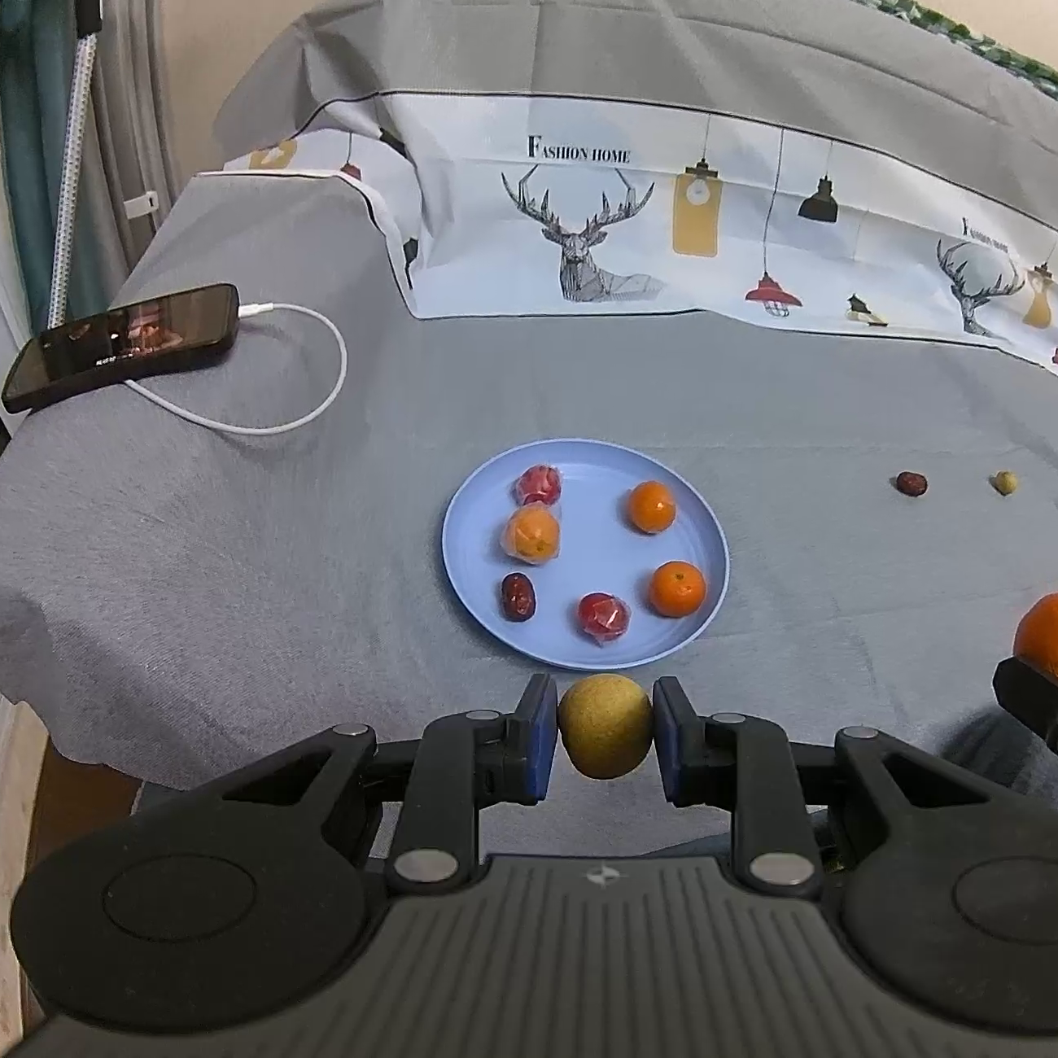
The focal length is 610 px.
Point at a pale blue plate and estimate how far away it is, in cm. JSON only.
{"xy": [605, 553], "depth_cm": 43.9}
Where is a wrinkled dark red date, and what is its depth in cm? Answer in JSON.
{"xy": [514, 589], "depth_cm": 39.0}
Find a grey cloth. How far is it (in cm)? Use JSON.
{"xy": [194, 601], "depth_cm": 23.5}
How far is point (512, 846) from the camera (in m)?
0.312
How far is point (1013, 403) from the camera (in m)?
0.684
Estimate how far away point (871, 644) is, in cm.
43.0
